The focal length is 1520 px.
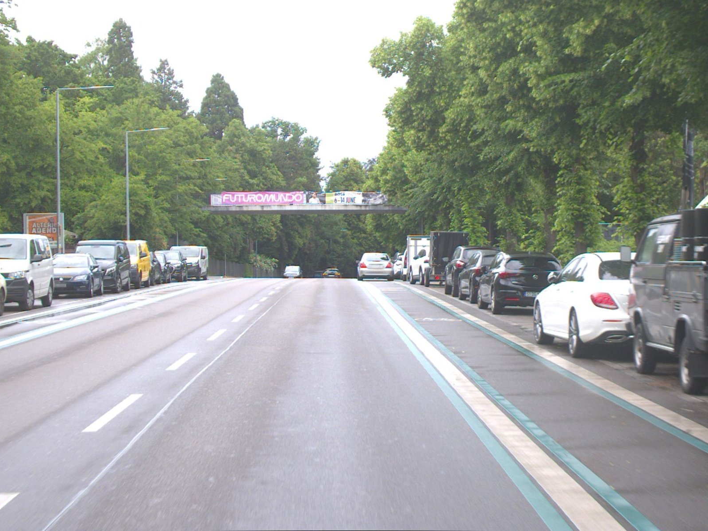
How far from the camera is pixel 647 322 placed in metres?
18.9

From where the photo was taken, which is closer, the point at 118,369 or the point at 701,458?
the point at 701,458

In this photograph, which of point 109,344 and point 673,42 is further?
point 673,42

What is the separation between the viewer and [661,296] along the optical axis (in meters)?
17.8

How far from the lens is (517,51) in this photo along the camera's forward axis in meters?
42.1

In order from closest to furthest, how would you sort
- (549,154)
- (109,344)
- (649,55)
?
1. (109,344)
2. (649,55)
3. (549,154)

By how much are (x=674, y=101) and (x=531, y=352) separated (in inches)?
539

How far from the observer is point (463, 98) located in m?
57.1

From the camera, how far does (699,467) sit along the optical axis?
1048 cm

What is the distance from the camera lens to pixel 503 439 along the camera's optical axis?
1166 cm

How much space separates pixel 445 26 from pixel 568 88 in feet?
71.0

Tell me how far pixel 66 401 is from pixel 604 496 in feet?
22.3

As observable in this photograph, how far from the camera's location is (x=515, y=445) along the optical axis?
11.3m

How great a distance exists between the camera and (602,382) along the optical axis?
653 inches

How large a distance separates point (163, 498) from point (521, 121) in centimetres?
4128

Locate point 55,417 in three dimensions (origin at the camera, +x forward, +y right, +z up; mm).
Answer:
(13050, -2577, -1302)

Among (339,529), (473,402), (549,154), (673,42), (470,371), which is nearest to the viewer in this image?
(339,529)

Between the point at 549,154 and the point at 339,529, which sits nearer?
the point at 339,529

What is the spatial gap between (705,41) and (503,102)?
24.2 metres

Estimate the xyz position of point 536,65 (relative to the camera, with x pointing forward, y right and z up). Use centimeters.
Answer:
(4094, 493, 535)

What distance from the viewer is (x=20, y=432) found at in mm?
12134

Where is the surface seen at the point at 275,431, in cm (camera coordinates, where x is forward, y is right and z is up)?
(1205, -63, -131)

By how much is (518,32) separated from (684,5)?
1609 cm
